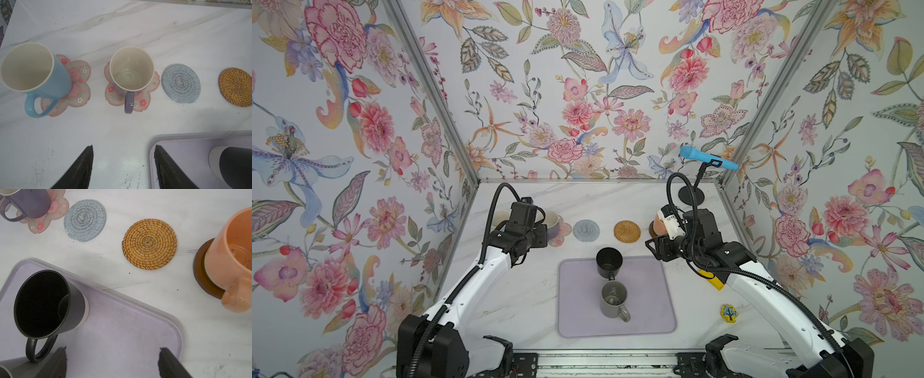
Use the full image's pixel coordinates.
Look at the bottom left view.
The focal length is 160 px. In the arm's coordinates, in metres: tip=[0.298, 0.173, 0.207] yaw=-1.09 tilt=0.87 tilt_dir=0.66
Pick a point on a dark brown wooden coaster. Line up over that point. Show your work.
Dark brown wooden coaster: pixel (201, 274)
Going straight down, the gripper lands at: (135, 346)
Error right in the image: about 0.119 m
Error up in the image: about 0.109 m
Image right, in the arm's axes = (cos(yaw), sin(yaw)) = (cos(-1.09), sin(-1.09)) = (0.462, -0.887)
Image up, in the arm's axes = (-sin(yaw), cos(yaw)) = (0.887, 0.462)
Move = error right * image right + error up * image up = 0.119 * (0.462, -0.887) + 0.109 * (0.887, 0.462) = (0.152, -0.055) m
Target = tip + move = (0.298, 0.173) + (0.152, -0.055) = (0.450, 0.118) m
Distance to move = sqrt(0.152^2 + (-0.055)^2) = 0.162 m
Lined up before moving (within 0.02 m)? 0.162 >= 0.02, so no
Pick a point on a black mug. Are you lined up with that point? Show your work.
Black mug: pixel (48, 306)
Going straight down, the gripper lands at: (135, 346)
Error right in the image: about -0.152 m
Error up in the image: about 0.060 m
Image right, in the arm's axes = (cos(yaw), sin(yaw)) = (cos(-1.09), sin(-1.09)) = (0.462, -0.887)
Image up, in the arm's axes = (-sin(yaw), cos(yaw)) = (0.887, 0.462)
Move = error right * image right + error up * image up = -0.152 * (0.462, -0.887) + 0.060 * (0.887, 0.462) = (-0.017, 0.163) m
Target = tip + move = (0.298, 0.173) + (-0.017, 0.163) = (0.281, 0.336) m
Distance to move = sqrt((-0.017)^2 + 0.163^2) = 0.164 m
Lined up (within 0.02 m)? 0.164 >= 0.02, so no
